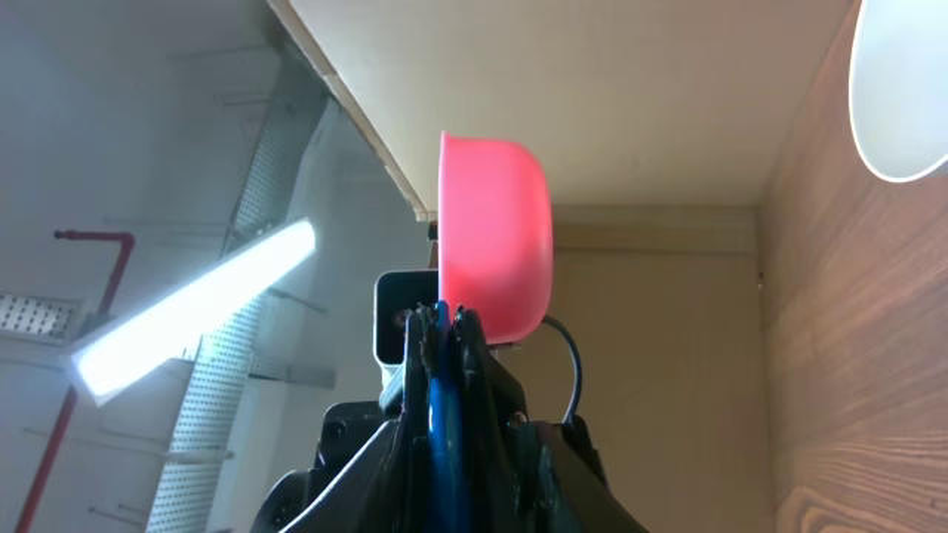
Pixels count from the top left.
<question>Give the lateral move that would center the gripper on the pink scoop. Use meters.</question>
<answer>0.008 to the right</answer>
<question>How far vertically does the pink scoop sit from the gripper's forward line, in the gripper's own frame (meters)?</question>
<answer>0.022 up</answer>
<question>How much farther forward along the gripper's pointing direction is the pink scoop than the fingertips (meters)? Digits only.</question>
<answer>0.070</answer>
